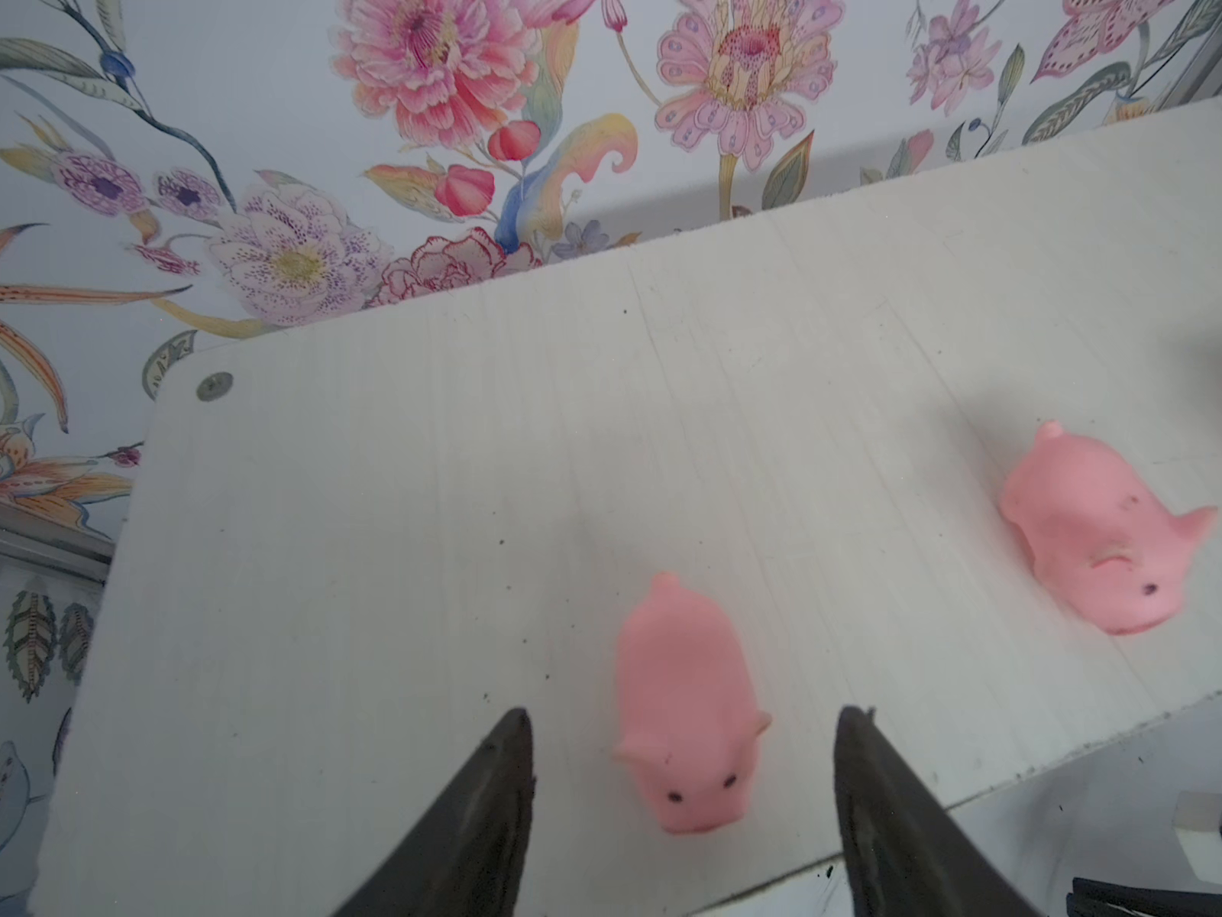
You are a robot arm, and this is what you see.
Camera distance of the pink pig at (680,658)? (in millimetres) About 111 mm
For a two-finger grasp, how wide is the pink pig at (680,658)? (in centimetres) About 3.0 cm
